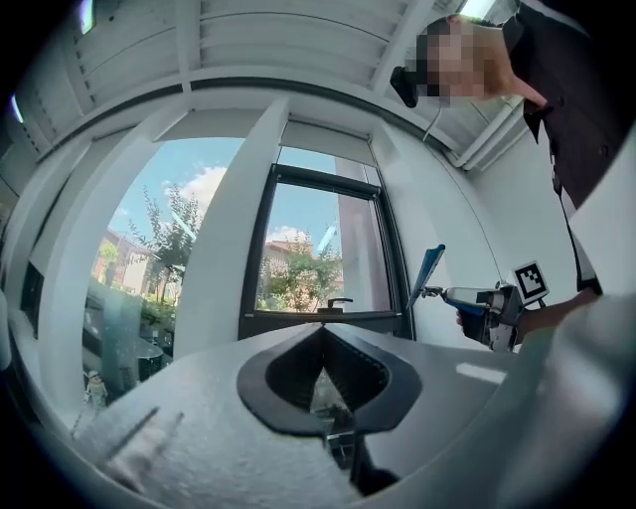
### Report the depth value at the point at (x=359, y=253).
About 90.1 cm

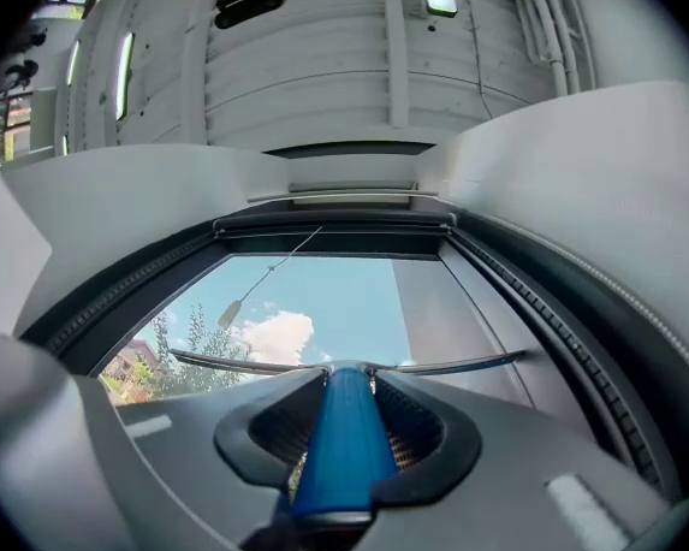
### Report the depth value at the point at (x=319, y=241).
About 46.7 cm

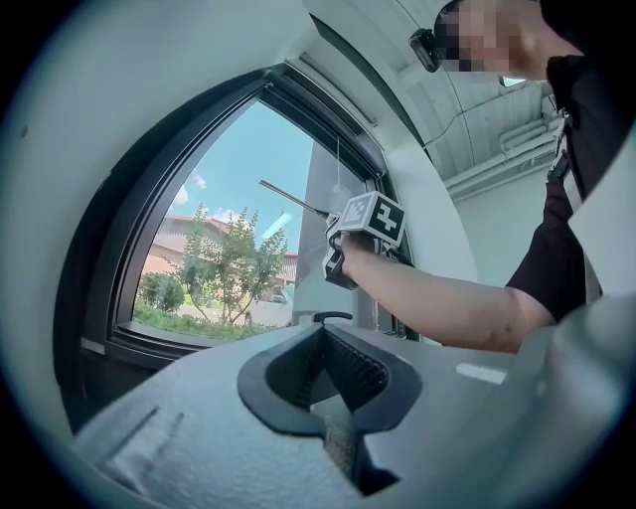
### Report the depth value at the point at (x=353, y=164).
About 67.6 cm

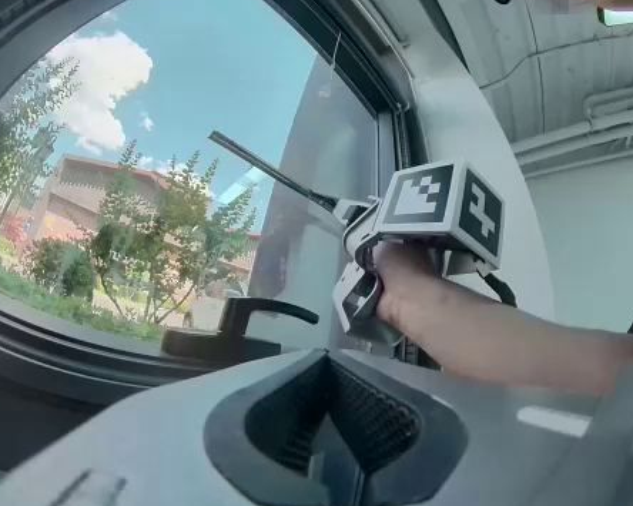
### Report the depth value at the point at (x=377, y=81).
About 51.8 cm

